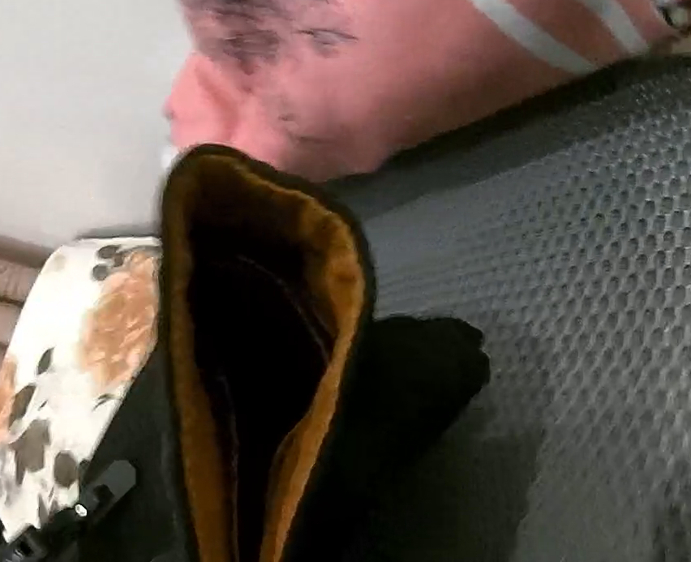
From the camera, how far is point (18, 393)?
57.9 cm

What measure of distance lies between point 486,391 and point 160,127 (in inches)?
18.51

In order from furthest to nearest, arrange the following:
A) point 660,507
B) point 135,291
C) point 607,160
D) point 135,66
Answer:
point 135,291
point 135,66
point 607,160
point 660,507

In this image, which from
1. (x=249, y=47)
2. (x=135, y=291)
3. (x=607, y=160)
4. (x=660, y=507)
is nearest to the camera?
(x=660, y=507)

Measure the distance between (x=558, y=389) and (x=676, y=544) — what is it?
55 mm

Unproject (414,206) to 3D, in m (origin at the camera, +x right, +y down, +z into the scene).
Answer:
(0.030, -0.033, 0.219)

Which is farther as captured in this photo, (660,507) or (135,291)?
(135,291)

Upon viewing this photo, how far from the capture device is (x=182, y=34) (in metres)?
0.37

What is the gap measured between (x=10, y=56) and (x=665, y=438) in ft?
1.82

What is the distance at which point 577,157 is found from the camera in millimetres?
149

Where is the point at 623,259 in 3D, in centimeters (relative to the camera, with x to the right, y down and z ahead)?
(7.8, -1.0, 12.6)

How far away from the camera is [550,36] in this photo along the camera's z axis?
11.8 centimetres

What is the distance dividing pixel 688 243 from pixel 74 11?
44.4cm

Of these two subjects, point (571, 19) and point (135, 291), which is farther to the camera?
point (135, 291)

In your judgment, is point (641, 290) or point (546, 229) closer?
point (641, 290)

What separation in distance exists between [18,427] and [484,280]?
650mm

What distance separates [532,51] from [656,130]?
1.71 inches

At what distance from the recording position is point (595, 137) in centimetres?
14.5

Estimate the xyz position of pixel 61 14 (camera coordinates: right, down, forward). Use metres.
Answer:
(-0.227, -0.248, 0.338)

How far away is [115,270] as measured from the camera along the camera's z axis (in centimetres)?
62.9

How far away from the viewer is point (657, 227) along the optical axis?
119 millimetres

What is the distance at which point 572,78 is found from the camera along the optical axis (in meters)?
0.14

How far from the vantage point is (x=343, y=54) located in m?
0.15
